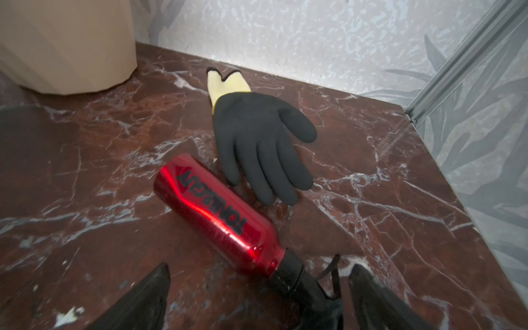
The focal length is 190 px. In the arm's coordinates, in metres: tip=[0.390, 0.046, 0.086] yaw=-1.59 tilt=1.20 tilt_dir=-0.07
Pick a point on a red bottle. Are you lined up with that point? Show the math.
Red bottle: pixel (217, 211)
Spot straight below the gripper: (245, 298)
Error right in the picture ≈ -0.030 m
Error up in the picture ≈ 0.046 m
Picture right, in the arm's axes = (cos(yaw), sin(yaw)) = (cos(-1.59), sin(-1.59)) = (-0.019, -1.000)
Picture up, in the arm's axes = (-sin(yaw), cos(yaw)) = (1.000, -0.019)
Move = error right × picture right + error up × picture up = -0.030 × (-0.019, -1.000) + 0.046 × (1.000, -0.019) = (0.047, 0.029) m
Goal = tip + move = (0.390, 0.046) + (0.047, 0.029) = (0.437, 0.075) m
Length of the move = √(0.047² + 0.029²) = 0.055 m
Lined up (within 0.02 m)? 0.055 ≥ 0.02, so no
